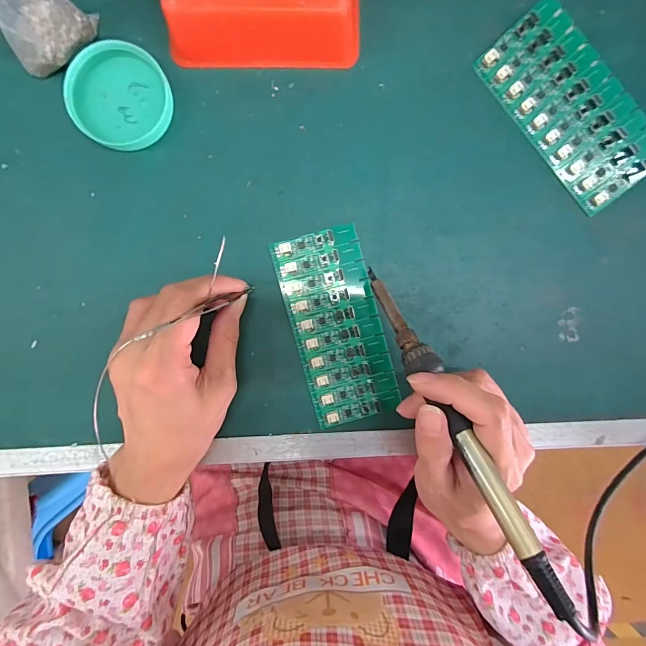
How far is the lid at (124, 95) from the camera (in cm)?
26.1
